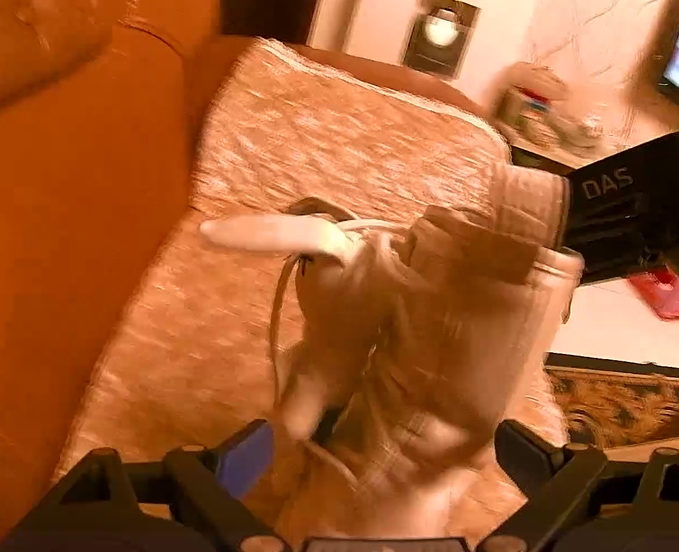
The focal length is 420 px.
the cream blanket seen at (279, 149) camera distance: 61.3 centimeters
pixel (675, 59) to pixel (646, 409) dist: 167.8 centimeters
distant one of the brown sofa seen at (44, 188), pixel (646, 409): Pixel (646, 409)
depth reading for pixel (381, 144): 64.1 centimeters
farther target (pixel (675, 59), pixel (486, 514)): Pixel (675, 59)
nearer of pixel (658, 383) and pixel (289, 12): Pixel (658, 383)
